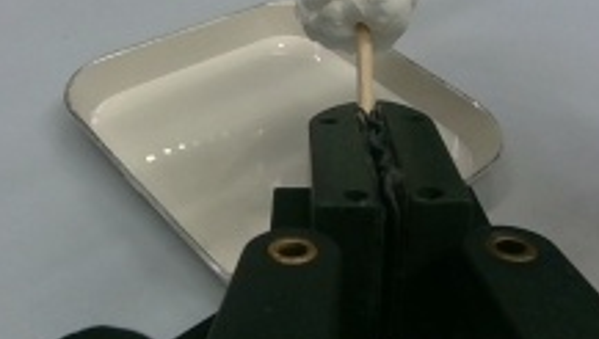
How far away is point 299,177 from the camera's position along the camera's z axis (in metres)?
0.250

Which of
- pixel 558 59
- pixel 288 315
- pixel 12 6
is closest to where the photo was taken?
pixel 288 315

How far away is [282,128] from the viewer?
27.0 cm

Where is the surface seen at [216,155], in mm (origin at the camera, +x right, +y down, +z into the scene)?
(-35, -6, 253)

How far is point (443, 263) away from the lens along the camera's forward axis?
8.0cm

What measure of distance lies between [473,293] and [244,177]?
181mm

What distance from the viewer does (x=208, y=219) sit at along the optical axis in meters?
0.228

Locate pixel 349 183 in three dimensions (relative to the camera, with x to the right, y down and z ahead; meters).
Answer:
(0.007, 0.002, 0.084)

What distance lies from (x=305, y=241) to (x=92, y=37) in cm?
26.8

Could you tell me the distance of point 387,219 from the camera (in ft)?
0.272

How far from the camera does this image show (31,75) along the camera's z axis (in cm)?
27.9

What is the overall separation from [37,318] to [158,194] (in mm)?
62

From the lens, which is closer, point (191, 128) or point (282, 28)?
point (191, 128)

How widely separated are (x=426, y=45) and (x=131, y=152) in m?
0.183

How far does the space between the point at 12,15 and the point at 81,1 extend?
37mm

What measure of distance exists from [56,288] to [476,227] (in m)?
0.164

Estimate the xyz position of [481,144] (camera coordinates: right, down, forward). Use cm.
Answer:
(8.2, -1.1, 26.6)

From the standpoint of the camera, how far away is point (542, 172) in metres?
0.274

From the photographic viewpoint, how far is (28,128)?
0.834 feet

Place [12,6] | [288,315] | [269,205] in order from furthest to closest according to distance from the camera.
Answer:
[12,6]
[269,205]
[288,315]

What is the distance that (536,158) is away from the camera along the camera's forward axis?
11.05 inches

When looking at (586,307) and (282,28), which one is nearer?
(586,307)
